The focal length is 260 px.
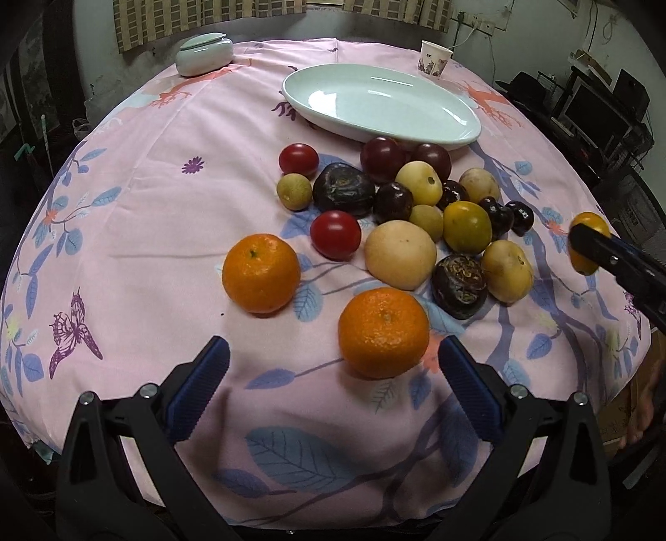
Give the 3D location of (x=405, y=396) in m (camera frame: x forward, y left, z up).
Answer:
(0.115, -0.037, -0.068)

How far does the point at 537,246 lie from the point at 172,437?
0.295 m

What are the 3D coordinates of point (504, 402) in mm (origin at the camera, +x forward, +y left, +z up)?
(59, -55, -44)

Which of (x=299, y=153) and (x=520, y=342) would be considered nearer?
(x=520, y=342)

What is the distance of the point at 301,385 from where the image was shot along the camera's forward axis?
0.119 meters

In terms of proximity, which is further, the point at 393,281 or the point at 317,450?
the point at 393,281

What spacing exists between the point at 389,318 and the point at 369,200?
0.094m

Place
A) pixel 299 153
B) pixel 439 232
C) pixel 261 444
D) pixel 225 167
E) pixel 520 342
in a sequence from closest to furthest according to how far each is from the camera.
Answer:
pixel 261 444, pixel 520 342, pixel 439 232, pixel 299 153, pixel 225 167

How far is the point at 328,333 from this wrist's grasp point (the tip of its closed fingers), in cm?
1.2

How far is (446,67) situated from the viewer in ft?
1.628

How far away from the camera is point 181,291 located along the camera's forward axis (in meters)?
0.148

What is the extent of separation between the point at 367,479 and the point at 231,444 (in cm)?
6.7

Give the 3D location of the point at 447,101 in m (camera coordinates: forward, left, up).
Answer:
(0.302, -0.174, 0.247)

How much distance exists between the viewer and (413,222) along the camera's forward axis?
0.171 m

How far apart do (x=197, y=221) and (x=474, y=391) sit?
8.05 inches

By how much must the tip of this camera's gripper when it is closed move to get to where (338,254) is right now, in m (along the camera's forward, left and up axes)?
(0.027, -0.004, 0.041)

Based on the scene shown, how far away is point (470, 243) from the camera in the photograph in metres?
0.160

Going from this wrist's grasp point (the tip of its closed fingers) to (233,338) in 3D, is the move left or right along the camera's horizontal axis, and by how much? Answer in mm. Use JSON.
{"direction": "left", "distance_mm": 57}

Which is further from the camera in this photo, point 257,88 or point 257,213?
point 257,88

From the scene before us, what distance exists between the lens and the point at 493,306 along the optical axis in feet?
0.514

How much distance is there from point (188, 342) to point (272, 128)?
0.234 meters

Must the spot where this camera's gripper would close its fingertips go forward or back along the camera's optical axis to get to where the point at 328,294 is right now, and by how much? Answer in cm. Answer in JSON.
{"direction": "forward", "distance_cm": 2.3}

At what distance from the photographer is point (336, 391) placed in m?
0.118

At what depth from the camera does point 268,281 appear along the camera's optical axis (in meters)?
0.127

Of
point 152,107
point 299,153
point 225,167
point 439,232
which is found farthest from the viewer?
point 152,107

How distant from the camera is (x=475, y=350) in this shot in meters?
0.132

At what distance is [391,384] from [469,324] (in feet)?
0.212
